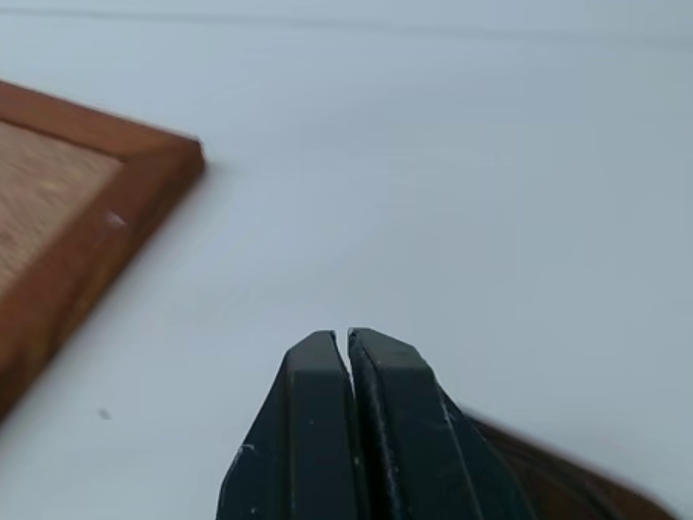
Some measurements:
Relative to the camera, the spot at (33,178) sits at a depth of 7.6 in.
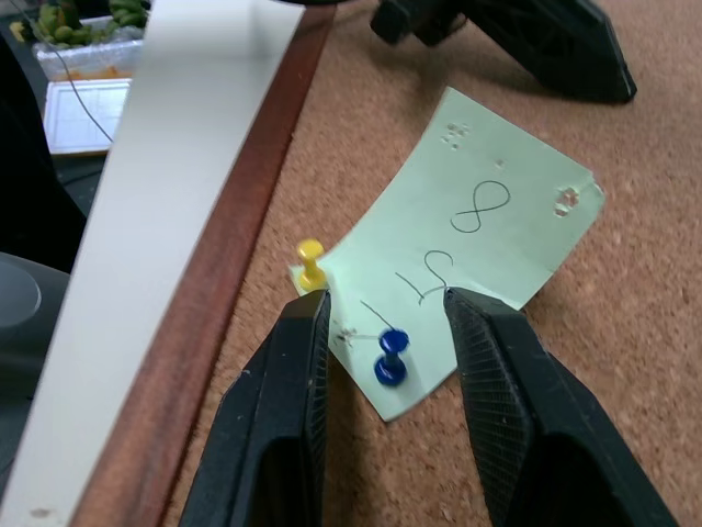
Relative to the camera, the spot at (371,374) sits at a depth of 4.0 in.
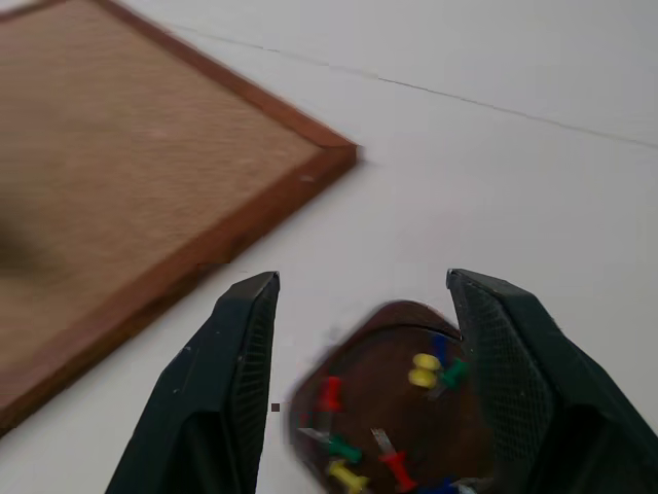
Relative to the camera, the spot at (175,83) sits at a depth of 12.5 in.
